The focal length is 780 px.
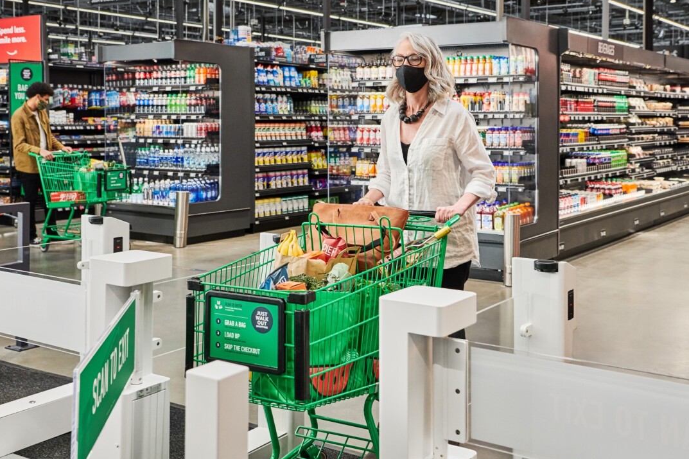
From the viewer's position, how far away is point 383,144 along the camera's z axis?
10.7 feet

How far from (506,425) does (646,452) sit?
28 cm

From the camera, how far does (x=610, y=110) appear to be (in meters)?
10.4

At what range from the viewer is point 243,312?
199 centimetres

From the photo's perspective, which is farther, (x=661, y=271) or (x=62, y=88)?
(x=62, y=88)

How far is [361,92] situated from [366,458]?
5648 mm

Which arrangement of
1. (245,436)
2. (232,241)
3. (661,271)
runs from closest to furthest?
(245,436)
(661,271)
(232,241)

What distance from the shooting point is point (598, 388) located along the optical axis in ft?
5.00

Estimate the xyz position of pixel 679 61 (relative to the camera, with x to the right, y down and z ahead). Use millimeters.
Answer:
(5380, -2690, 12581)

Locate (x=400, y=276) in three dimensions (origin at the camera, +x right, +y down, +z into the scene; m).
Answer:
(0.18, 0.15, 2.59)

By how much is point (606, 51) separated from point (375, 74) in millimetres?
3167

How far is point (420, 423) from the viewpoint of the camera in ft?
5.18

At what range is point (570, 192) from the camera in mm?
9278

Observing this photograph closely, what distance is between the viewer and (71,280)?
2.37 metres

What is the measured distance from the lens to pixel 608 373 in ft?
4.97

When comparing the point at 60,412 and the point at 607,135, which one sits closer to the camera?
the point at 60,412

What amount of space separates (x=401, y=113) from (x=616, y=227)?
727 centimetres

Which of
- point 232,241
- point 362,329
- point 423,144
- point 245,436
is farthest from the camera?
point 232,241

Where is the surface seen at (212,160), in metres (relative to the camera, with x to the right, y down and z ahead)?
(-1.60, -0.83, 9.45)

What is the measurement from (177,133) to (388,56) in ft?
9.67

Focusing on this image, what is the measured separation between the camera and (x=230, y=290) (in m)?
2.09

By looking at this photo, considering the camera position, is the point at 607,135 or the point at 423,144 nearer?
the point at 423,144

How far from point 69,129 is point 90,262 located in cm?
1040
